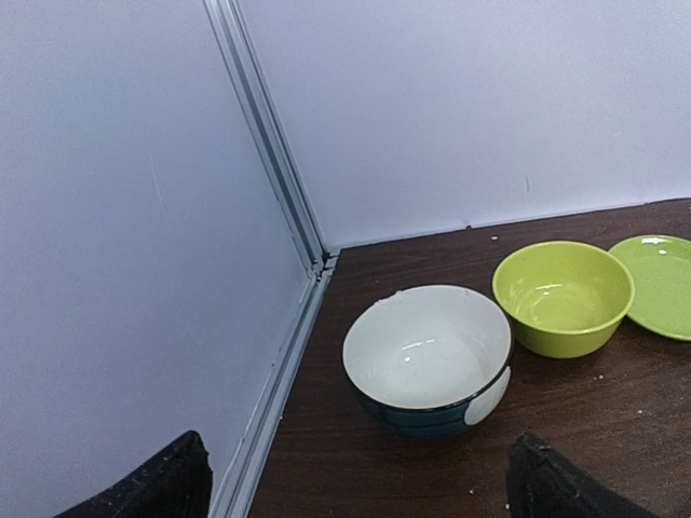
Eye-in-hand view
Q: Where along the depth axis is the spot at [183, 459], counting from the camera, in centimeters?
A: 8 cm
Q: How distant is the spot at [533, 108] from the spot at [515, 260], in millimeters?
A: 228 mm
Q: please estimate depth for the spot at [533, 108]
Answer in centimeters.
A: 38 cm
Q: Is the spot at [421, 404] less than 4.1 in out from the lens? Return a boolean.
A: false
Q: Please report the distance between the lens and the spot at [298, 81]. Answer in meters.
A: 0.42 m
